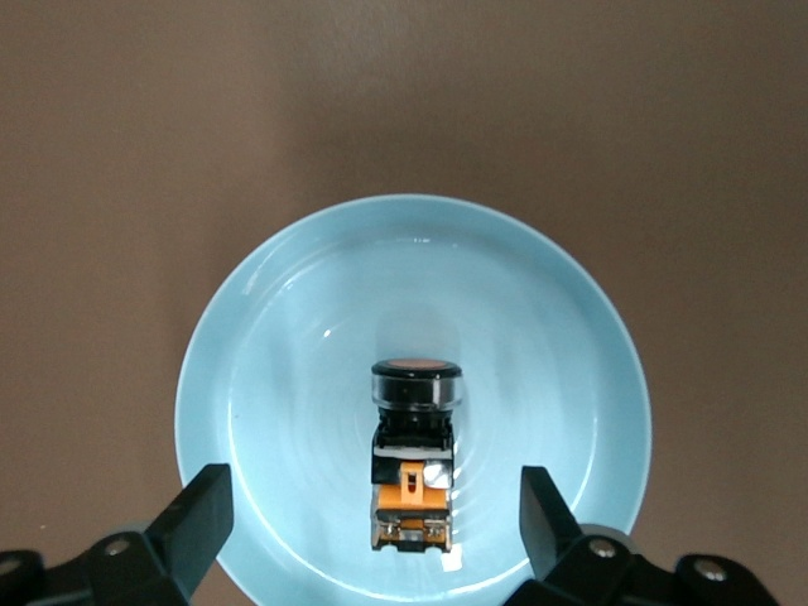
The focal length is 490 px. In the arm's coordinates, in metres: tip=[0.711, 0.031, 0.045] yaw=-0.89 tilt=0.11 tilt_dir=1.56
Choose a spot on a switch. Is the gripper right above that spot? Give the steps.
Switch: pixel (412, 453)
Where the gripper would land: (382, 480)
Gap right in the image ≈ 0.011 m
Gap up in the image ≈ 0.010 m
Image right, in the arm's axes = (cos(yaw), sin(yaw)) = (cos(-0.89), sin(-0.89)) = (0.629, -0.777)
Image up, in the arm's axes = (-sin(yaw), cos(yaw)) = (0.777, 0.629)
Move = gap right · image right + gap up · image up = 0.011 · (0.629, -0.777) + 0.010 · (0.777, 0.629) = (0.015, -0.002) m
Target = tip + move = (0.711, 0.031) + (0.015, -0.002) = (0.726, 0.029) m
Length of the move = √(0.015² + (-0.002)²) = 0.015 m
Lined up (within 0.02 m)? 0.015 < 0.02, so yes
